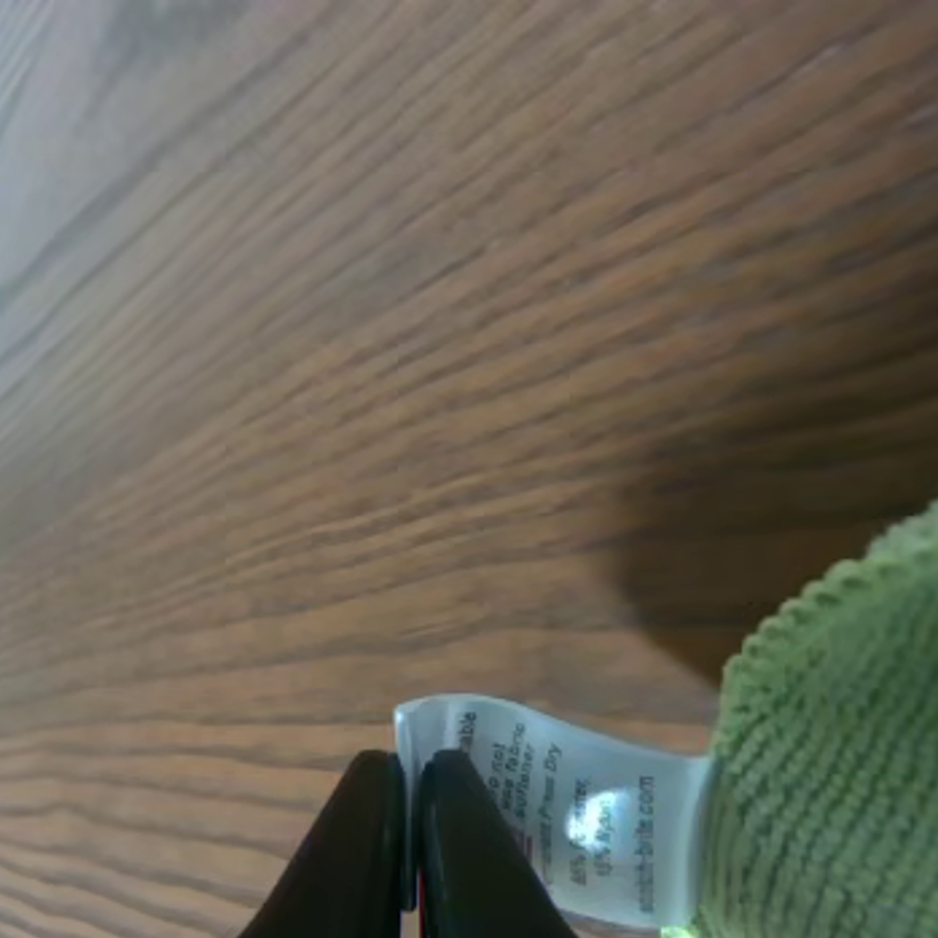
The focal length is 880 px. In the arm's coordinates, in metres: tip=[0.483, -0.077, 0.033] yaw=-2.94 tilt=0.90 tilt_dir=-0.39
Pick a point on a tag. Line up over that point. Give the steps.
Tag: at (603, 796)
Spot straight below the gripper: (522, 753)
Error right in the picture ≈ 0.008 m
Error up in the picture ≈ -0.004 m
Picture right, in the arm's axes = (cos(yaw), sin(yaw)) = (cos(-2.94), sin(-2.94)) = (-0.980, -0.200)
Picture up, in the arm's axes = (-sin(yaw), cos(yaw)) = (0.200, -0.980)
Move = error right * picture right + error up * picture up = 0.008 * (-0.980, -0.200) + (-0.004) * (0.200, -0.980) = (-0.009, 0.002) m
New position = tip + move = (0.483, -0.077) + (-0.009, 0.002) = (0.474, -0.075) m
Distance to move = sqrt((-0.009)^2 + 0.002^2) = 0.009 m
Lined up before the move (within 0.02 m)? 0.009 < 0.02, so yes
